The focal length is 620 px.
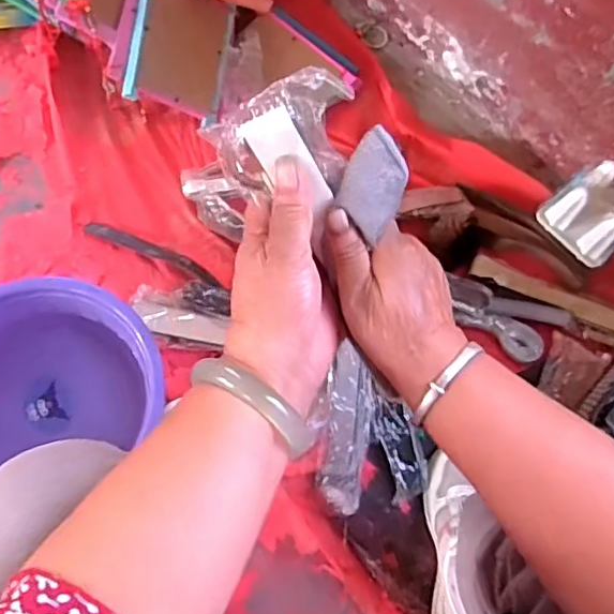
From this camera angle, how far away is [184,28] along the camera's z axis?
1087 millimetres

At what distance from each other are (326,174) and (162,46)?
0.87 meters

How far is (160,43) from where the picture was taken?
107.8 centimetres

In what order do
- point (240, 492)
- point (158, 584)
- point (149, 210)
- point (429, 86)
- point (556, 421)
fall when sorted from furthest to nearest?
point (429, 86) → point (149, 210) → point (556, 421) → point (240, 492) → point (158, 584)

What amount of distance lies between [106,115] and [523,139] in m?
0.78

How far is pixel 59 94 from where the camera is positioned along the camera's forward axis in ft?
3.68

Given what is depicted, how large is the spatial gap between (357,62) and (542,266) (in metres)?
0.56

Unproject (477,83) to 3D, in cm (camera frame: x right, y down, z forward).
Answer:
(33.1, -43.7, 117.7)

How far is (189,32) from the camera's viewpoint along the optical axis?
109.2 centimetres

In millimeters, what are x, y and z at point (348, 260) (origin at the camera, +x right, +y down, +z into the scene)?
(25, -28, 363)

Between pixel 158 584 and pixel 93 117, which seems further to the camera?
pixel 93 117

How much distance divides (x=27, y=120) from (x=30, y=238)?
0.844 feet

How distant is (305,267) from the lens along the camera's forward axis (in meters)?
0.34

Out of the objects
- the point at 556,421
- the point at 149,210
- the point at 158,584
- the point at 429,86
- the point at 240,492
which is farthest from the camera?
the point at 429,86

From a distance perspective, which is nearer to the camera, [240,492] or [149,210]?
[240,492]

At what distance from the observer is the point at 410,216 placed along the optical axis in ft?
3.39

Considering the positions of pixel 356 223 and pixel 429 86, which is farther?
pixel 429 86

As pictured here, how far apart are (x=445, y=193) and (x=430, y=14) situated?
1.338 feet

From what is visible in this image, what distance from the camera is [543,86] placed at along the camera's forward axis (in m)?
1.05

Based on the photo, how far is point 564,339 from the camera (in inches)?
36.58

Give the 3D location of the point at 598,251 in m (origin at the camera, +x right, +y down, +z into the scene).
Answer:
(0.456, -0.089, 0.963)

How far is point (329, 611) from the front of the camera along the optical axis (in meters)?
0.78

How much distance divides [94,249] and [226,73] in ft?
1.41
